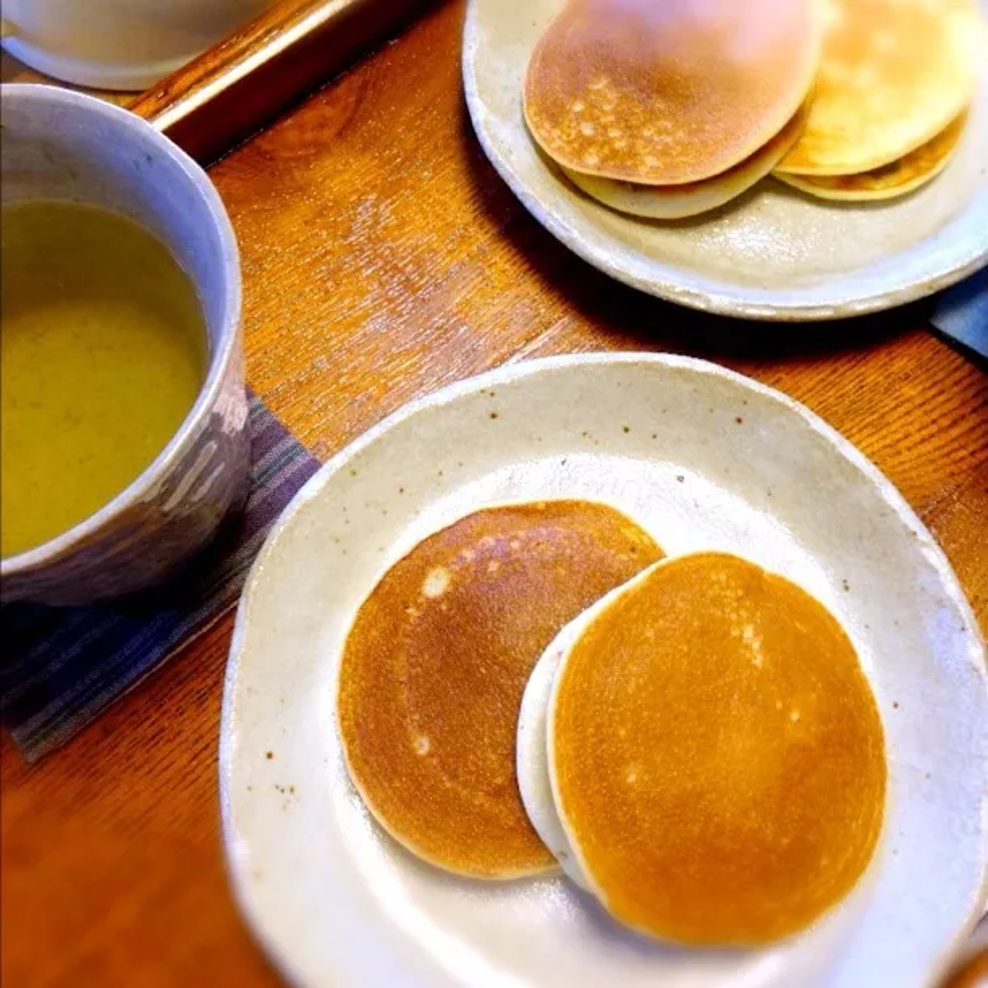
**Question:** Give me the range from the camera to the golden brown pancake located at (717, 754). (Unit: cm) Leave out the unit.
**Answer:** 36.0

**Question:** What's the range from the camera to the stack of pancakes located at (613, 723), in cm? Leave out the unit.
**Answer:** 36.2

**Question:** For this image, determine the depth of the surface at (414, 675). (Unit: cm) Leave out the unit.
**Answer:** 37.5

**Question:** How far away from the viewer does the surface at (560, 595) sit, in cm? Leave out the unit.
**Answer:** 38.0

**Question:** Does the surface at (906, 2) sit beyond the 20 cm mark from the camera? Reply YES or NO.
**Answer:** YES

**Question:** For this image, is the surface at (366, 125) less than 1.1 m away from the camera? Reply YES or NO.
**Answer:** YES

